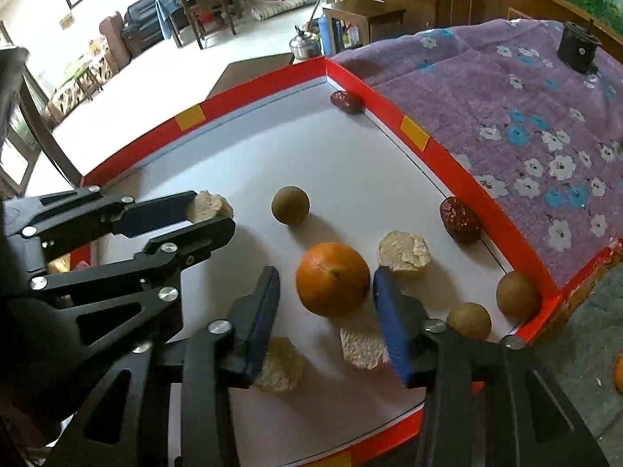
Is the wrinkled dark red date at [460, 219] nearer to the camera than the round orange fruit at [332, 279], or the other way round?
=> The round orange fruit.
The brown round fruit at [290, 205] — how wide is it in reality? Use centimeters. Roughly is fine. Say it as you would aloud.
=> Two centimetres.
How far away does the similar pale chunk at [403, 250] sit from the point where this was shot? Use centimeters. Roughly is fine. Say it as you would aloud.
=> Thirteen centimetres.
